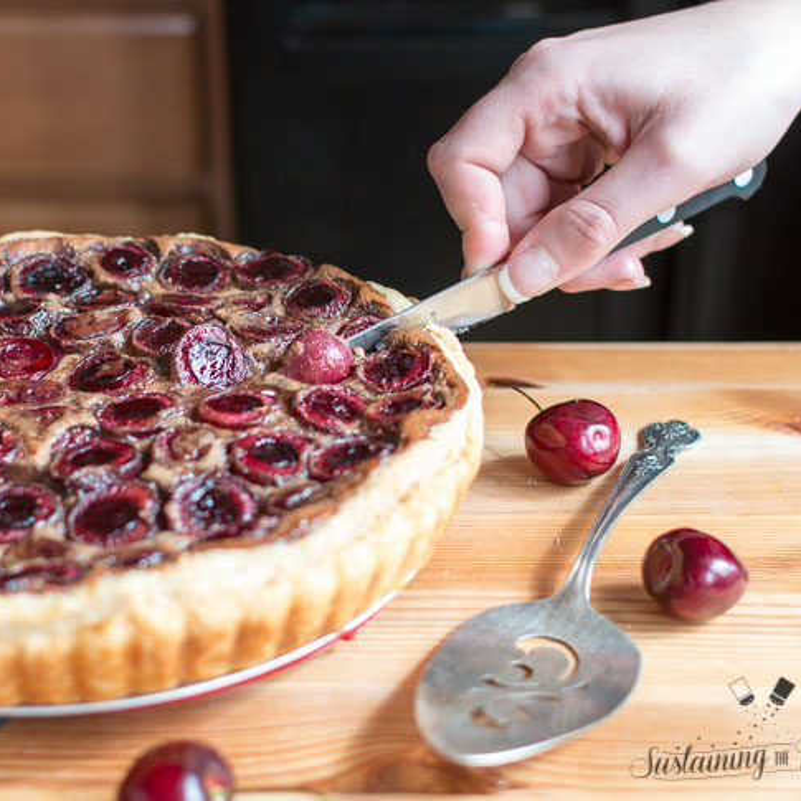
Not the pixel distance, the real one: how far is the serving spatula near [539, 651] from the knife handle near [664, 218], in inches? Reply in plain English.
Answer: Around 6.2 inches, point to point.
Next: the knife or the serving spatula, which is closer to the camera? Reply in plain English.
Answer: the serving spatula
